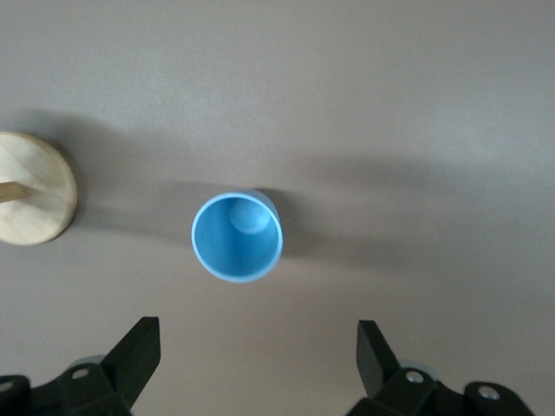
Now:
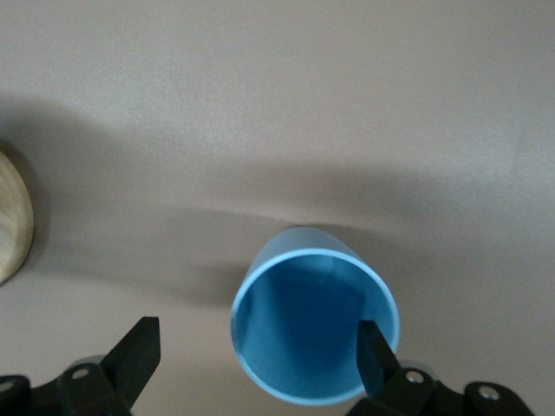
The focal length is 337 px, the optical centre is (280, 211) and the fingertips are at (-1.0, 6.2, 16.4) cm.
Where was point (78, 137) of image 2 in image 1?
[102, 137]
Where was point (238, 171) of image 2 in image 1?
[206, 155]
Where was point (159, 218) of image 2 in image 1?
[156, 188]
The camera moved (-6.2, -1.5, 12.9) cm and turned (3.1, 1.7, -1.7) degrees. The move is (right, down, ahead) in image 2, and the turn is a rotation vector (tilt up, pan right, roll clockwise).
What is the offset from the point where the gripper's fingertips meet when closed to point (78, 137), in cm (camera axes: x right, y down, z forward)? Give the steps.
Same point in image 1: (102, 137)
Lens distortion: small, but the point shifts too little to triangulate reliably
Depth ≈ 23.9 cm
Right of the camera ≈ -14.5 cm
Down from the camera ≈ -5.3 cm
Offset = (right, down, depth) - fingertips = (-14.5, -5.3, 23.9) - (-1.0, 6.2, 16.4) = (-13.5, -11.5, 7.5) cm
Between the fingers? no
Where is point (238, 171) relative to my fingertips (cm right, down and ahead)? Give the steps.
Same point in image 1: (206, 155)
Lens distortion: small
Corrected for the turn = (206, 155) rotated by (-3.1, -1.7, 1.7) degrees = (197, 171)
Shift in x = 197 - 238 = -41 px
Pixels from centre = 197 - 280 = -83 px
Depth = (focal length × move right - pixels from centre × move ahead) / shift = (337 × (-6.2) - (-83) × 12.9) / (-41) = (-2089.4 - (-1070.7)) / (-41) = -1018.7 / (-41) = 24.8 cm
Right of the camera = (x - centre x) × depth / focal length = (238 - 280) × 24.8 / 337 = -3.1 cm
Down from the camera = (y - centre y) × depth / focal length = (171 - 211) × 24.8 / 337 = -2.9 cm
Offset = (right, down, depth) - fingertips = (-3.1, -2.9, 24.8) - (-1.0, 6.2, 16.4) = (-2.1, -9.1, 8.4) cm
Between the fingers? no
